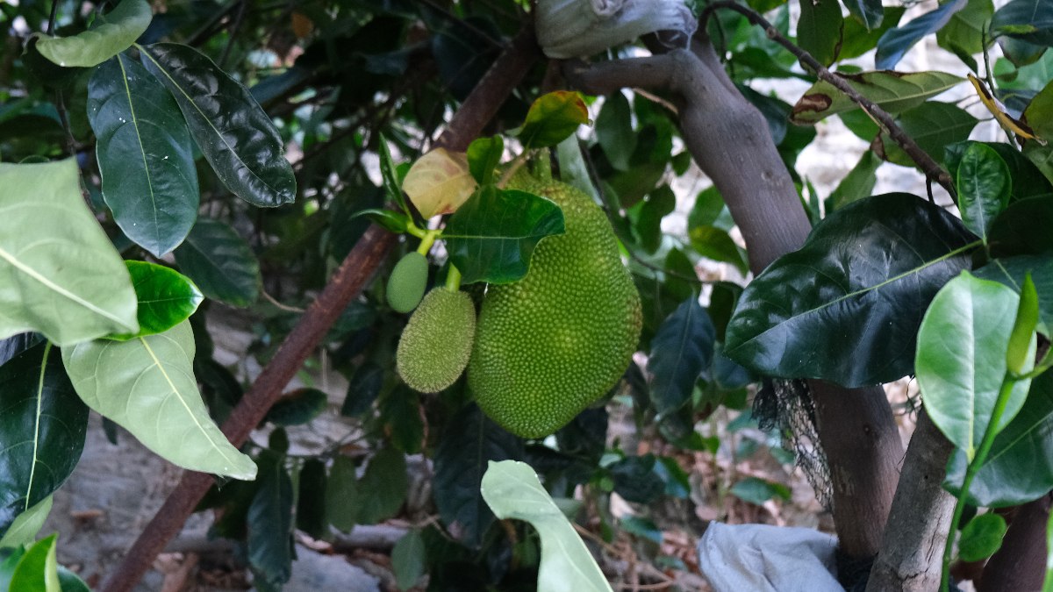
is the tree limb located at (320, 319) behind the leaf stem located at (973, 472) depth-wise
Yes
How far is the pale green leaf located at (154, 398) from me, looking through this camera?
The pale green leaf located at (154, 398) has a depth from the camera of 0.714 metres.
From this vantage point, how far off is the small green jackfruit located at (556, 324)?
The z-distance from the camera to the small green jackfruit located at (556, 324) is 1.026 metres.
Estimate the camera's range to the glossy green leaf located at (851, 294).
The camera is separated from the glossy green leaf located at (851, 294) by 0.819 metres.
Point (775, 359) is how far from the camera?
From the viewpoint of this photo, point (775, 359) is 0.803 metres away.
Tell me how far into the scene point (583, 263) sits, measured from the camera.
In camera coordinates, point (583, 263) has a depth of 1.039 metres.
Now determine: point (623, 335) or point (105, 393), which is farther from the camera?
Depth comparison of point (623, 335) and point (105, 393): the farther is point (623, 335).
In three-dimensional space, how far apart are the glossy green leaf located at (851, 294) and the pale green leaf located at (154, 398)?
A string stretched from the glossy green leaf located at (851, 294) to the pale green leaf located at (154, 398) would measure 0.473 metres.
